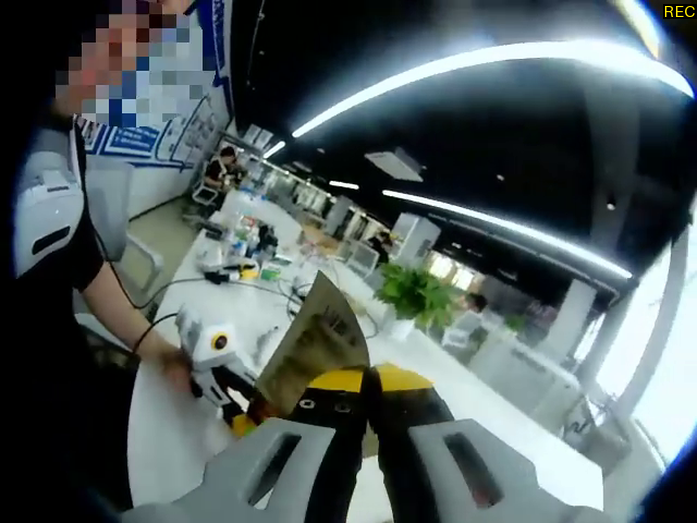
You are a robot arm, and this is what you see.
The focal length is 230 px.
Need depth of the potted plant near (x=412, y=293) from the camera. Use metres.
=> It's 0.89 meters away.
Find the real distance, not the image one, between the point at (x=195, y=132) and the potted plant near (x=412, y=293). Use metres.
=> Just about 4.74 meters.
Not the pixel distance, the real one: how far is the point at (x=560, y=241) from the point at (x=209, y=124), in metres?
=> Approximately 7.18 meters.
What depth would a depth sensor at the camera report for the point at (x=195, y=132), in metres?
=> Maybe 2.95 meters.
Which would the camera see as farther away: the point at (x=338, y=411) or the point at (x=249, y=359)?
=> I'd go with the point at (x=249, y=359).
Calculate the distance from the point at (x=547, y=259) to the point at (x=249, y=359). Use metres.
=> About 5.61 meters.
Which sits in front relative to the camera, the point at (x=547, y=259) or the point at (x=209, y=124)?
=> The point at (x=209, y=124), it seems.
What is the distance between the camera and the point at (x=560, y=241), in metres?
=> The point at (x=560, y=241) sits about 2.95 meters away.
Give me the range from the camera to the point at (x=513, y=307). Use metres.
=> The camera is 4.41 meters from the point at (x=513, y=307).
